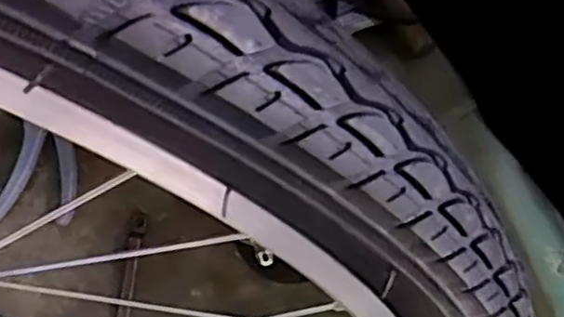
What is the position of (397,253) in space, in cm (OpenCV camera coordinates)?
(2.3, 1.9, 13.8)

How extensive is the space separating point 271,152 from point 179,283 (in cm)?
47.7

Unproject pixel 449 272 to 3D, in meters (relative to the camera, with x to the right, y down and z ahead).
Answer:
(0.035, 0.024, 0.146)

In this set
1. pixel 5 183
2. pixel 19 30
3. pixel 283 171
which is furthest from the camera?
pixel 5 183

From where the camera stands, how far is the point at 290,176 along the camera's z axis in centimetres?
11.5

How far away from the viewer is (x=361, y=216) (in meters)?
0.13

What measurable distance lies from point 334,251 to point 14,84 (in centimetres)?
7.4

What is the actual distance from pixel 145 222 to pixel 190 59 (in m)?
0.50

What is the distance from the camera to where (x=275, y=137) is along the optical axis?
0.356 feet

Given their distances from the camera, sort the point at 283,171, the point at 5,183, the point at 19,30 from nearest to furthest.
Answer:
the point at 19,30 → the point at 283,171 → the point at 5,183

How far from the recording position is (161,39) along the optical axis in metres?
0.09

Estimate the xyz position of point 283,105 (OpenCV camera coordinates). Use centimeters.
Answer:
(0.0, -0.8, 10.5)

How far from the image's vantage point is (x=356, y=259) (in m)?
0.15

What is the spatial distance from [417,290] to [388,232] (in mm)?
27

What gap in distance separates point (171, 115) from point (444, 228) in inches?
2.51

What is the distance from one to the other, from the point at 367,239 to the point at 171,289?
18.05 inches

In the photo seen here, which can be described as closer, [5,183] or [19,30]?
[19,30]

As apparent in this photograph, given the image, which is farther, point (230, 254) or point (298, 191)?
point (230, 254)

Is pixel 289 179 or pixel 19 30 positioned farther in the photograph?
pixel 289 179

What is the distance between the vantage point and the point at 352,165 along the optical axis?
0.12 m

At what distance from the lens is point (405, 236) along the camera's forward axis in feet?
0.44

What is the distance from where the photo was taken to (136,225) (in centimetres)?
58.3

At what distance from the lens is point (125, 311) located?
554mm
